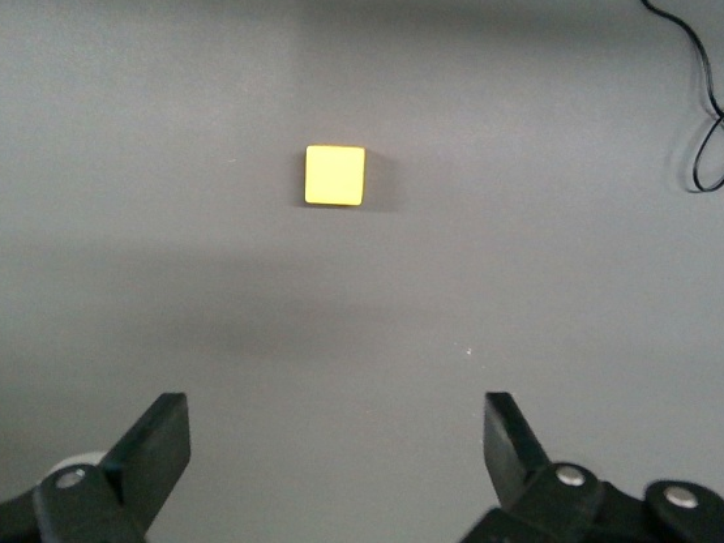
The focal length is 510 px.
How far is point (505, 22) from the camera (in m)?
0.468
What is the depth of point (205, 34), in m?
0.477
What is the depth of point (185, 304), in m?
0.526
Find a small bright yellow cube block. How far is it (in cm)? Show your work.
Pixel: (334, 183)
Edge pixels: (305, 173), (363, 176)
Size in pixels = √((363 - 305)² + (176 - 173)²) = 58 px
True size ≈ 5.1 cm
Distance from the camera = focal length · true size / size in pixels = 510 · 5.1 / 58 = 44.8 cm
